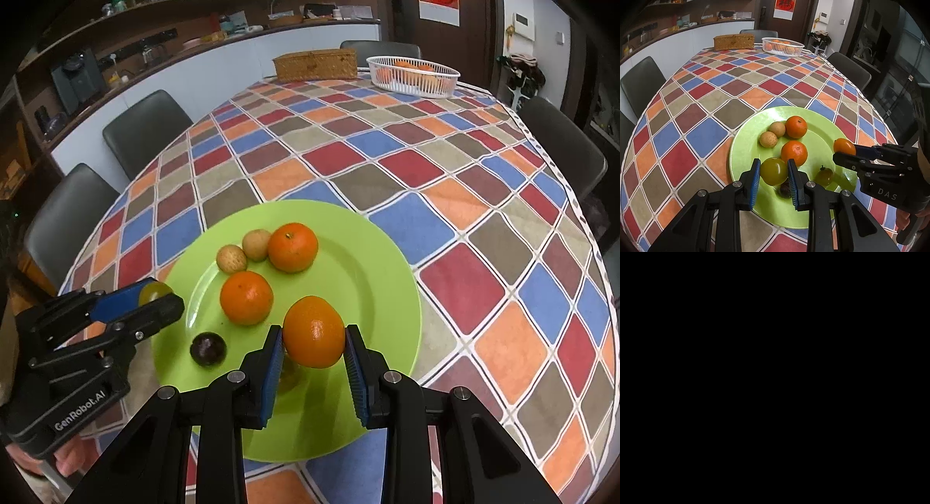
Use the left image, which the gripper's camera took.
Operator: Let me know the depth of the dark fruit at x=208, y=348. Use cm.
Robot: Maybe 15.4 centimeters.
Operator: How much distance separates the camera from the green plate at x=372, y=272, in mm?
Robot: Close to 183 millimeters.
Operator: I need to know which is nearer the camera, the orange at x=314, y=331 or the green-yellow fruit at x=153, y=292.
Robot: The orange is nearer.
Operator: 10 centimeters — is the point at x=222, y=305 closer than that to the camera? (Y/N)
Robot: N
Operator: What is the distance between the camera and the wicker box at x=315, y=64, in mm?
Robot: That's 535 millimeters.
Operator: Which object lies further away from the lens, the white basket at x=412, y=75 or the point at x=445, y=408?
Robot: Looks like the white basket at x=412, y=75.
